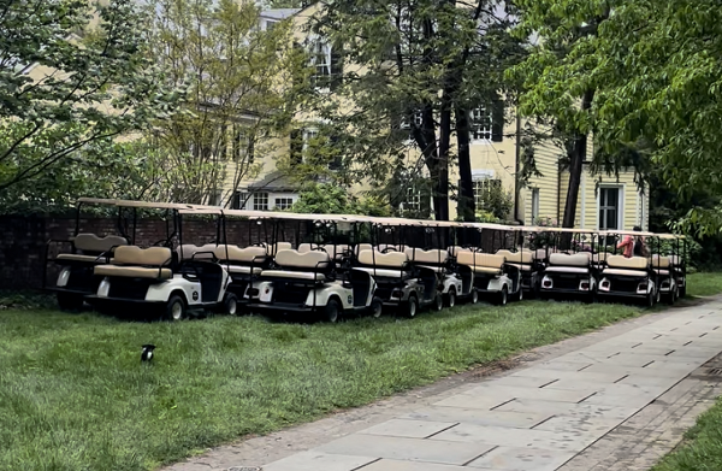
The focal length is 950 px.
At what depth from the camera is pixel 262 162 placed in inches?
1111

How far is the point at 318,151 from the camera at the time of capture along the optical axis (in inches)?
1039

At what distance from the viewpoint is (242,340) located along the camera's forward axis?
13.2 meters

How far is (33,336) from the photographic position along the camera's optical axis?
42.3 feet

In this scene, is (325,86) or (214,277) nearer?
(214,277)

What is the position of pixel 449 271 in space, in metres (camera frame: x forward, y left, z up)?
(20.45, -1.91, -0.78)

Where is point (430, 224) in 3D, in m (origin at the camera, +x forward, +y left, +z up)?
(19.14, -1.40, 0.22)

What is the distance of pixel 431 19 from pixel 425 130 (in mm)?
3320

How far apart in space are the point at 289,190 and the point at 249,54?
35.7 feet

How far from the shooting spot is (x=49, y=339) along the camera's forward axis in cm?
1256

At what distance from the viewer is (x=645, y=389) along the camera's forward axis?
11.1 m

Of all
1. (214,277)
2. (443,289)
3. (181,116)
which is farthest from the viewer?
(181,116)

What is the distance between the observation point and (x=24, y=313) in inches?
604

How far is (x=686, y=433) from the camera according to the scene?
28.4 ft

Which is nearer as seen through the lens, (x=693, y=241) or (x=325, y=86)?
(x=325, y=86)

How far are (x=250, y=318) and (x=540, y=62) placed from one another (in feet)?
20.5

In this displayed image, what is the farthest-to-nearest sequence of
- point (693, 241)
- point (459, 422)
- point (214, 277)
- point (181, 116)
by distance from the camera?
1. point (693, 241)
2. point (181, 116)
3. point (214, 277)
4. point (459, 422)

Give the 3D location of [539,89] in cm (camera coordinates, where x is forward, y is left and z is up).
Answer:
(1283, -242, 197)

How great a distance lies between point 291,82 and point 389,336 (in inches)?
514

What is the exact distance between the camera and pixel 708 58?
10289 mm

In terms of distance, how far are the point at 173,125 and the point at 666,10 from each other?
50.7ft

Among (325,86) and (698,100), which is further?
(325,86)

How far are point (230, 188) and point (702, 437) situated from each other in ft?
71.6
